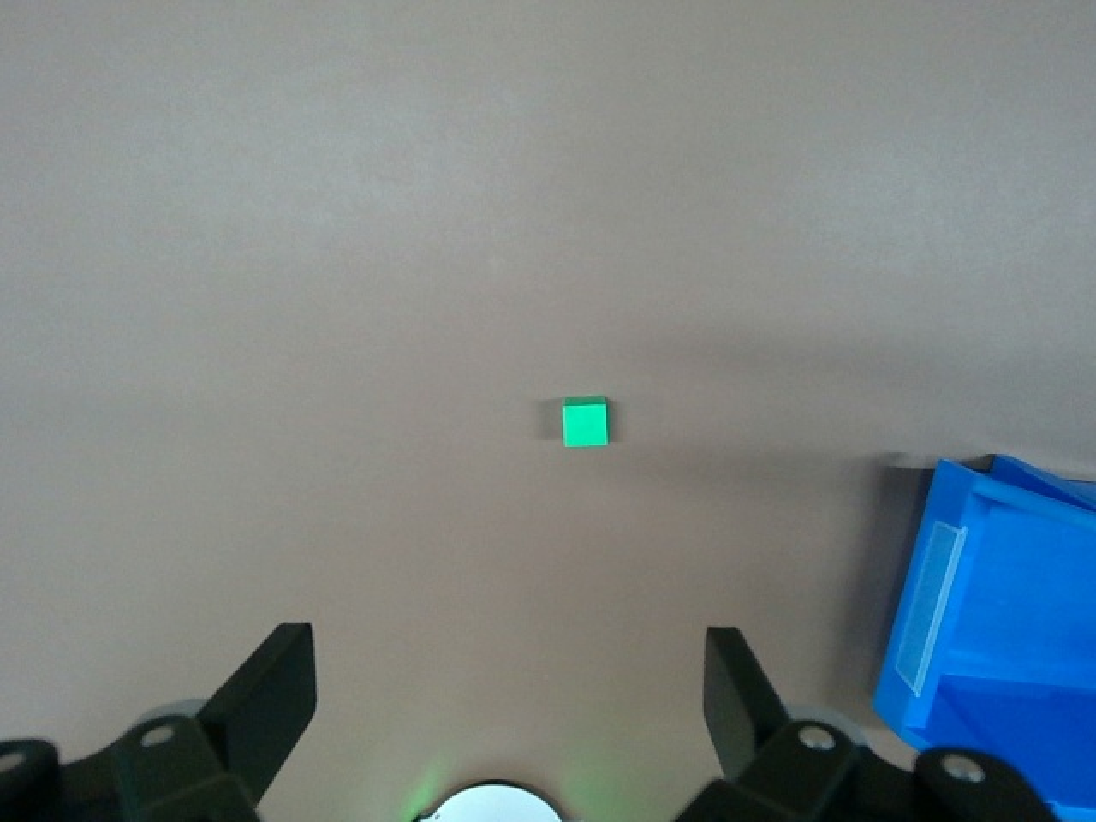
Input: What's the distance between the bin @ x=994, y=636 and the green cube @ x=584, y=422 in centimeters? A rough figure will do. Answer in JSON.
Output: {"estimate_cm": 40}
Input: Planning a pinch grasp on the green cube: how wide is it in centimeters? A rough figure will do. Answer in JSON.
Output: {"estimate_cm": 4}
